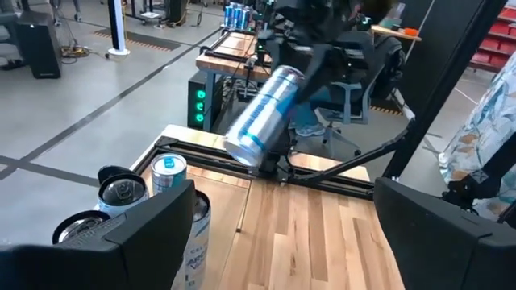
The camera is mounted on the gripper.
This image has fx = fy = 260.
The along-axis distance from the fingertips to the silver beverage can at (251, 136) works out to 8 in.
